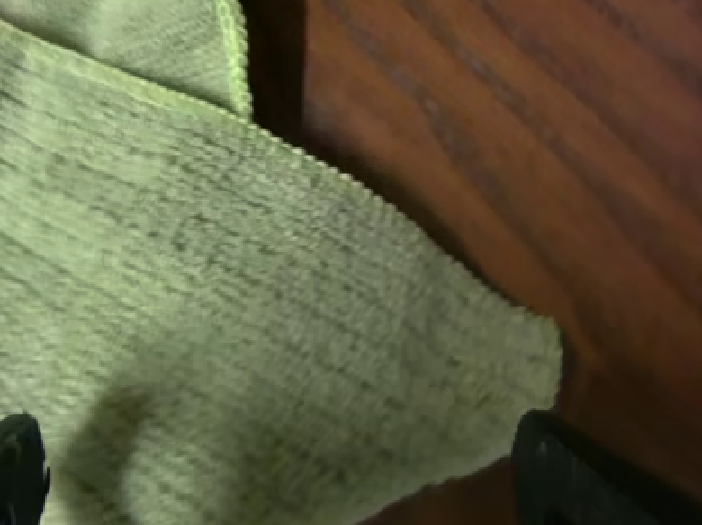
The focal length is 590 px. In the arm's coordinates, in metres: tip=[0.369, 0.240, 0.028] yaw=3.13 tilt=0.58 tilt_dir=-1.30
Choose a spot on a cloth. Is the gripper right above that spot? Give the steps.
Cloth: pixel (13, 229)
Going straight down, the gripper lands at: (293, 429)
Gap right in the picture ~ -0.074 m
Gap up in the picture ~ 0.046 m
Picture right, in the arm's axes = (cos(yaw), sin(yaw)) = (cos(3.13), sin(3.13)) = (-1.000, 0.012)
Picture up, in the arm's axes = (-sin(yaw), cos(yaw)) = (-0.012, -1.000)
Move = gap right * picture right + gap up * picture up = -0.074 * (-1.000, 0.012) + 0.046 * (-0.012, -1.000) = (0.073, -0.047) m
Target = tip + move = (0.369, 0.240) + (0.073, -0.047) = (0.442, 0.193) m
Length of the move = sqrt(0.073**2 + (-0.047)**2) = 0.087 m
Lined up (within 0.02 m)? 0.087 >= 0.02, so no
